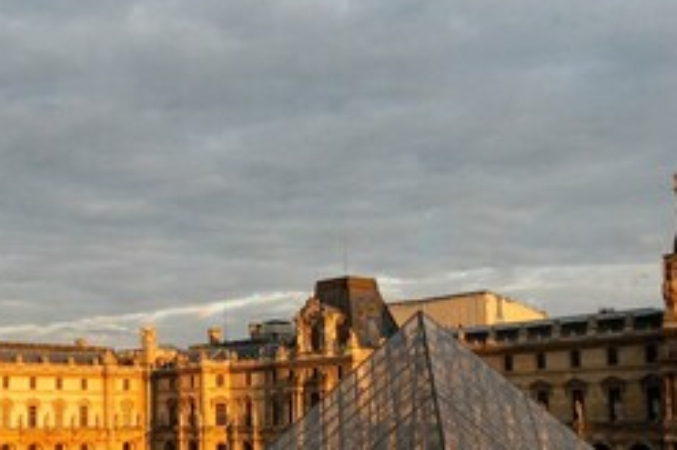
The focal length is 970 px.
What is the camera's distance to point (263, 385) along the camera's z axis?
66383 millimetres

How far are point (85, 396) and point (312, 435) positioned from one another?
45588mm

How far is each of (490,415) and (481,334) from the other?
32024mm

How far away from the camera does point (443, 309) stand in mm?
73662

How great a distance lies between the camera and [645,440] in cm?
5061

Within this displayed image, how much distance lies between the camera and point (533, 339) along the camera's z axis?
184 ft

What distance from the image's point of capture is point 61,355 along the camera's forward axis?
235ft

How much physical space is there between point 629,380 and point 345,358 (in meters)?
17.0

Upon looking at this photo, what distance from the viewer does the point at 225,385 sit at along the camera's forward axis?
6849 cm

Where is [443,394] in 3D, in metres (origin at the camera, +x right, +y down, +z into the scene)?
(2.90, 4.81, 27.87)

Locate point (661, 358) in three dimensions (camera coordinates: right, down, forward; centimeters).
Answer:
(1567, 672, 5038)

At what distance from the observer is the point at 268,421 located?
65.5 metres

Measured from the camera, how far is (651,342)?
5139 centimetres

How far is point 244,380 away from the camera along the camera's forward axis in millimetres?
67569

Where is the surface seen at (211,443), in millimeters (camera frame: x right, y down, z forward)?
(-9117, 15719, 68331)
